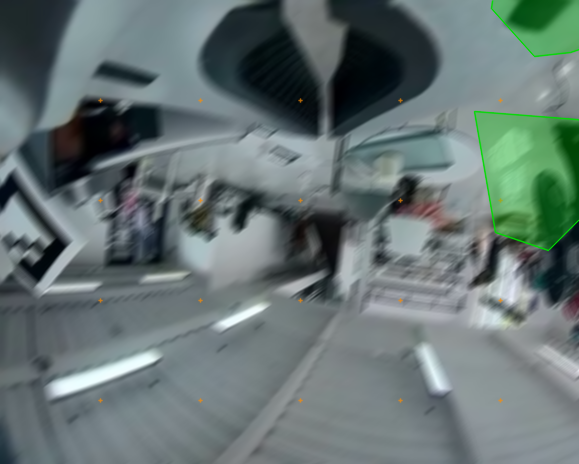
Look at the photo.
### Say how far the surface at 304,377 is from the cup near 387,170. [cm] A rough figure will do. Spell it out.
two hundred seventy-one centimetres

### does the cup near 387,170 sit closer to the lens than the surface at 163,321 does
yes

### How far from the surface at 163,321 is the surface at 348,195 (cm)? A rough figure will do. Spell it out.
three hundred eighty centimetres

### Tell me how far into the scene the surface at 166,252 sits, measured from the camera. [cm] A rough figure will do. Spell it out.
five hundred eighty-seven centimetres

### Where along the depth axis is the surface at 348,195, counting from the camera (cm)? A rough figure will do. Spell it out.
one hundred fifty-five centimetres

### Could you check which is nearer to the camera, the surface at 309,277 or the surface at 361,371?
the surface at 361,371

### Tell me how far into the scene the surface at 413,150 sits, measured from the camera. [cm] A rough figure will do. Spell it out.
forty-nine centimetres

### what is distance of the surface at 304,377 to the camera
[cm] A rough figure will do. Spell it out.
two hundred nineteen centimetres

